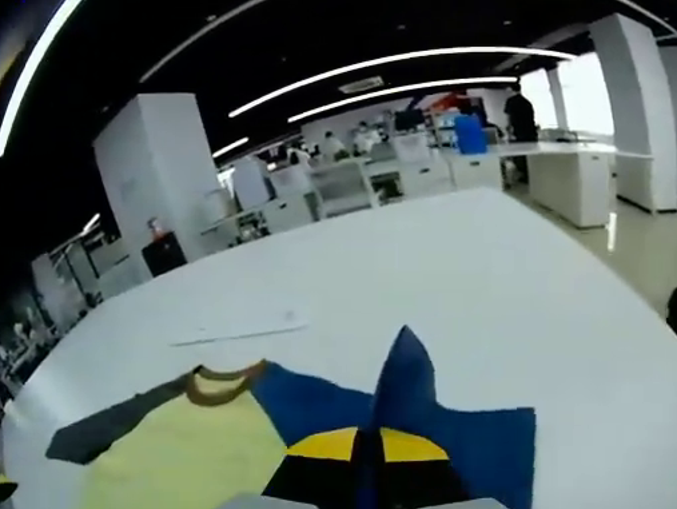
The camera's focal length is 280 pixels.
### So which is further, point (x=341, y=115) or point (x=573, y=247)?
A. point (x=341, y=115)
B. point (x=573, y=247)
A

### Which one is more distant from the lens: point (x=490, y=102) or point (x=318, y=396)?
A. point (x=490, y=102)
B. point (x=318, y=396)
A

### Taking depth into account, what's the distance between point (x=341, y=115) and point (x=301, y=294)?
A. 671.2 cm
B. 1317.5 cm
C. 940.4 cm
A

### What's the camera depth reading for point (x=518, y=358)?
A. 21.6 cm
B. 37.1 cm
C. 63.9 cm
A

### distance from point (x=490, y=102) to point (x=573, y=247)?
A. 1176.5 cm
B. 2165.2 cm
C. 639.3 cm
C

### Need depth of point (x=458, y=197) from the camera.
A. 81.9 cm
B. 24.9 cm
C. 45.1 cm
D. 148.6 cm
A

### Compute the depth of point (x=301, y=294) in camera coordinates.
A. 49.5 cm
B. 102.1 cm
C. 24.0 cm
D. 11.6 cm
A

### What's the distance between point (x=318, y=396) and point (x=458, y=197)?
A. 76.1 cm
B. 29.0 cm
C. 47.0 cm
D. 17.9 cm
A

